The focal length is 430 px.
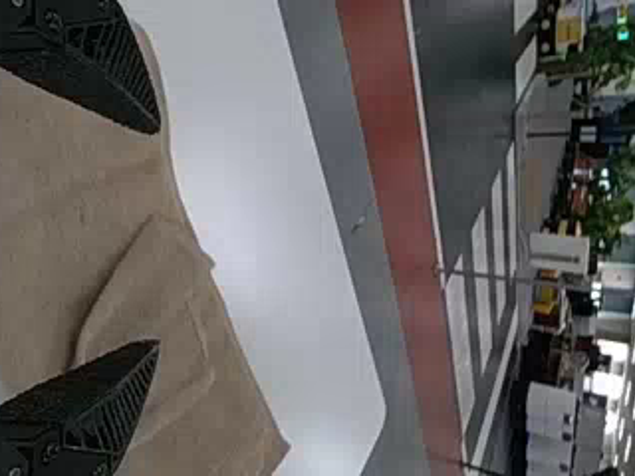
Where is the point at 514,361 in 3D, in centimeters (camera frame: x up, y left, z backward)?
(-218.1, -346.9, -744.4)

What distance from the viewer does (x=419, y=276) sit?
3.263 metres

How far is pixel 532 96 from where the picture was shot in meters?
6.774

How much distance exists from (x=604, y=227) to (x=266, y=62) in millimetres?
10416

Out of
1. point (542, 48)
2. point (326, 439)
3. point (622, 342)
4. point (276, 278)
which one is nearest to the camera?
point (276, 278)

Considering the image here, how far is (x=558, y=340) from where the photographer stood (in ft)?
27.200

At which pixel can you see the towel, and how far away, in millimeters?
(52, 187), 281 millimeters

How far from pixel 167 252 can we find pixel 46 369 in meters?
0.114

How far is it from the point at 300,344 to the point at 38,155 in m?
0.383

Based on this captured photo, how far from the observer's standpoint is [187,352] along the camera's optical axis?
15.89 inches

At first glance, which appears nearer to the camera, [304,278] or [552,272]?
[304,278]

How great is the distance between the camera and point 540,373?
7.983 metres

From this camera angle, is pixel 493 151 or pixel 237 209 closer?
pixel 237 209

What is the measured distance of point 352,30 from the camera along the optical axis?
7.132ft

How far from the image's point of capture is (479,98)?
4302 millimetres

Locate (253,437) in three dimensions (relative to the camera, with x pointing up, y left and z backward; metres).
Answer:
(-0.228, 0.074, -0.492)

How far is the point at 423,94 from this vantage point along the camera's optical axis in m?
3.035

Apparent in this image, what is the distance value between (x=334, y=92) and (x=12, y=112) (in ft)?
6.371
